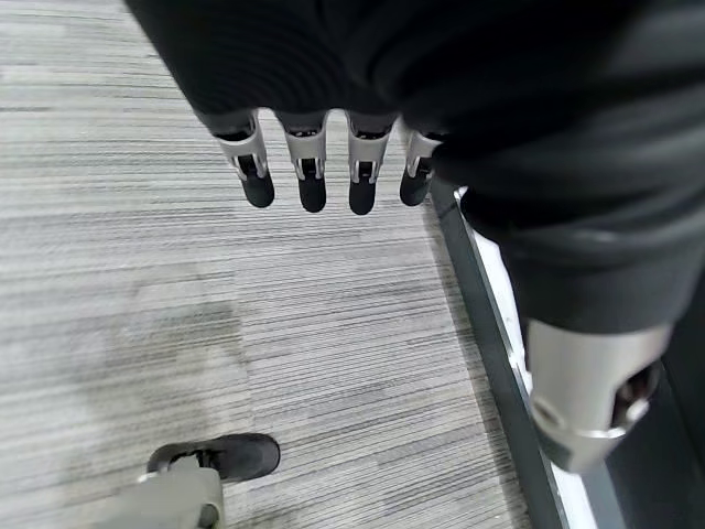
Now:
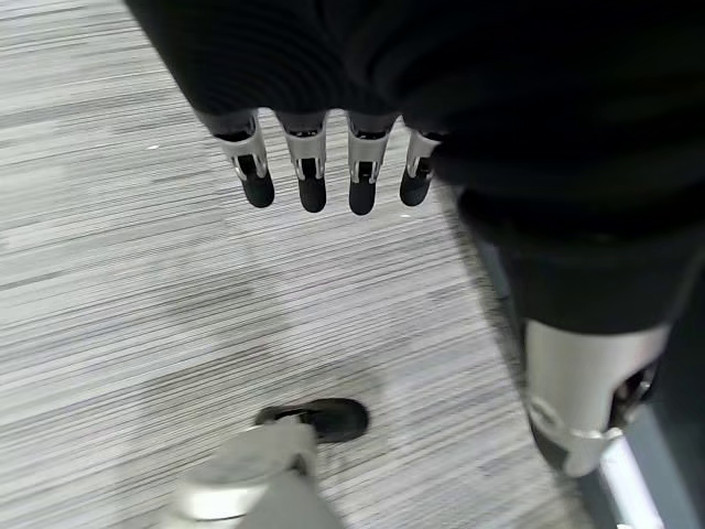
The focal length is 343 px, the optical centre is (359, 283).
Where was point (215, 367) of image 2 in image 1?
[184, 215]
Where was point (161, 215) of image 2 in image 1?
[155, 85]
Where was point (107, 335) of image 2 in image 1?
[88, 169]
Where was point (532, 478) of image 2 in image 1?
[450, 358]
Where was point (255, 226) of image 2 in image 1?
hidden
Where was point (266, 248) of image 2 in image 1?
hidden
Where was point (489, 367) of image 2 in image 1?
[427, 266]
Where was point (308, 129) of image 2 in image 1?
on the gripper
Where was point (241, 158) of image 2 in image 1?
on the gripper
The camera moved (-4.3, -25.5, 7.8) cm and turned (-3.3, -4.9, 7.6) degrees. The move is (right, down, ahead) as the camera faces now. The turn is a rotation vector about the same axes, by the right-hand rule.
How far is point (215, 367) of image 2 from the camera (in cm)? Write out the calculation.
In image 1: (184, 215)
Lens distortion: small
With the camera's turn undone = (184, 215) rotated by (3.3, 4.9, -7.6) degrees = (209, 219)
Disparity in y = 219 - 367 = -148 px
Pixels from centre = 219 - 283 = -64 px
Depth = (focal length * move down - pixels from centre * move ahead) / disparity = (343 * (-25.5) - (-64) * 7.8) / (-148) = (-8746.5 - (-499.2)) / (-148) = -8247.3 / (-148) = 55.7 cm
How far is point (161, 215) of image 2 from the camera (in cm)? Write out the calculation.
In image 1: (155, 85)
Lens distortion: small
With the camera's turn undone = (155, 85) rotated by (3.3, 4.9, -7.6) degrees = (162, 95)
Disparity in y = 95 - 215 = -120 px
Pixels from centre = 95 - 283 = -188 px
Depth = (focal length * move down - pixels from centre * move ahead) / disparity = (343 * (-25.5) - (-188) * 7.8) / (-120) = (-8746.5 - (-1466.4)) / (-120) = -7280.1 / (-120) = 60.7 cm
